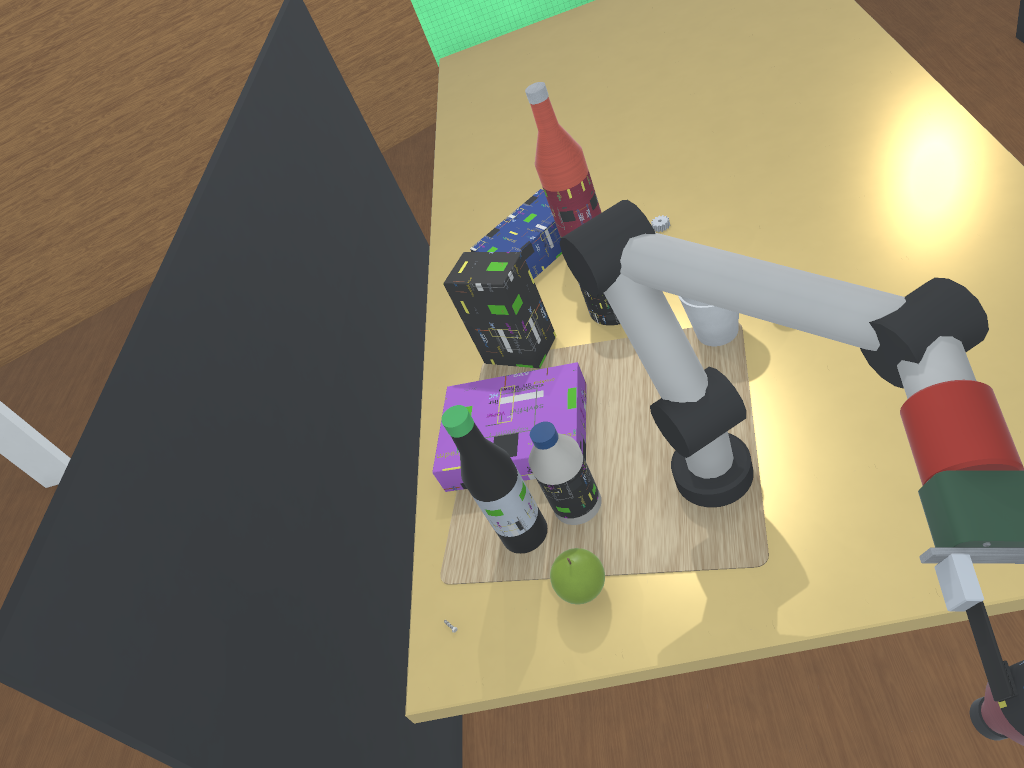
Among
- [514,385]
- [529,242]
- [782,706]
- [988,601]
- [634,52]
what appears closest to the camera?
[988,601]

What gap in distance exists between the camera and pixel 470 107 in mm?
1823

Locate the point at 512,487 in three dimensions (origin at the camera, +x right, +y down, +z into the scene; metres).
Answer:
(0.001, 0.116, 0.853)

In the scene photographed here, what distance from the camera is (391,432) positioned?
70.14 inches

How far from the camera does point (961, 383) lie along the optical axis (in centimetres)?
60.5

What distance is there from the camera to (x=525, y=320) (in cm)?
108.5

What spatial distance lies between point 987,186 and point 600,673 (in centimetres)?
87.3

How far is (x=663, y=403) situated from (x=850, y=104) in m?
0.839

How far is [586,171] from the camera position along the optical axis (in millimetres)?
1169

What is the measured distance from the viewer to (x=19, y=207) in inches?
130.86

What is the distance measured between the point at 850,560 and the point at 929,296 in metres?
0.293

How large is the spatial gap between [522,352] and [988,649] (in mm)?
712

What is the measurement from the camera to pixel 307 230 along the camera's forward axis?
1.628 m

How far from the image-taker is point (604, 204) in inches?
53.89

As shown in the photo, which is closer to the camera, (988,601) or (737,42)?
(988,601)

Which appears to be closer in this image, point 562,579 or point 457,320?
point 562,579

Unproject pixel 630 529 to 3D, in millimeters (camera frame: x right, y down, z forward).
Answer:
(140, 172, 902)
